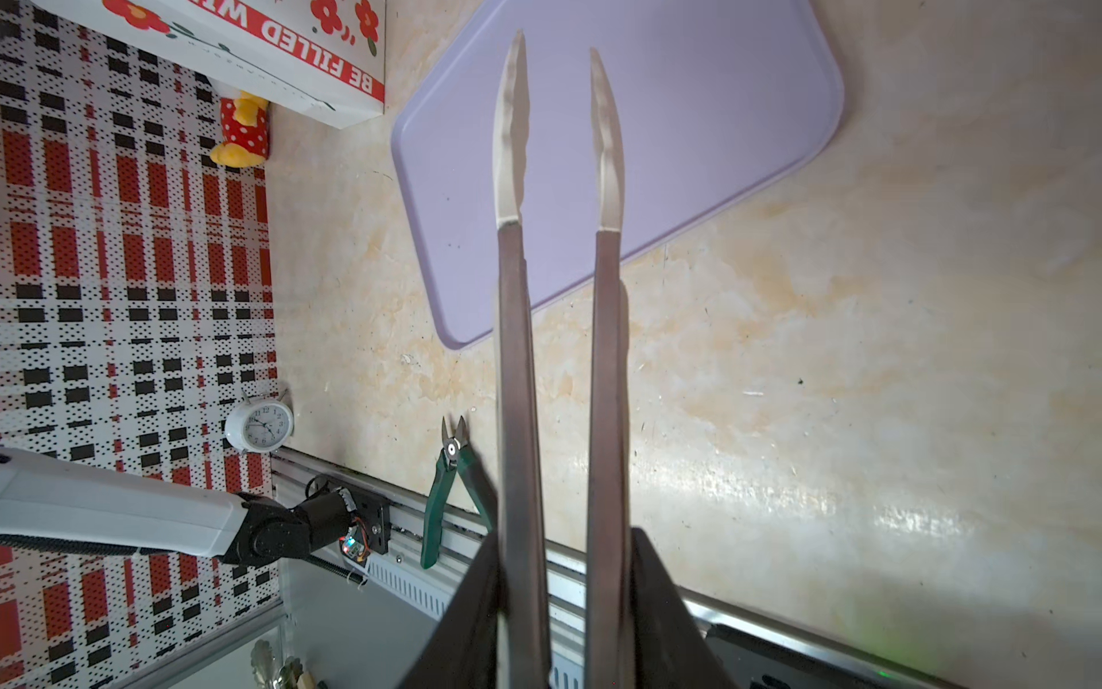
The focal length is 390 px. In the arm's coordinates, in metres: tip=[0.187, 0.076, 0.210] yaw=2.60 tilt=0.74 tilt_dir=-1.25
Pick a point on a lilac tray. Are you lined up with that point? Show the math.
Lilac tray: pixel (725, 77)
Where the gripper would land, going straight down: (725, 413)
Offset right in the image ≈ 0.002 m
Offset up in the image ≈ 0.206 m
Image right, in the arm's axes = (cos(yaw), sin(yaw)) = (cos(2.60), sin(2.60)) = (-0.857, 0.516)
Image up, in the arm's axes = (-sin(yaw), cos(yaw)) = (-0.516, -0.857)
Move = offset right * image right + offset up * image up = 0.002 * (-0.857, 0.516) + 0.206 * (-0.516, -0.857) = (-0.108, -0.176) m
New position = tip + move = (0.187, 0.076) + (-0.108, -0.176) = (0.079, -0.100) m
Length of the move = sqrt((-0.108)^2 + (-0.176)^2) = 0.206 m
Lined up (within 0.02 m)? 0.206 >= 0.02, so no
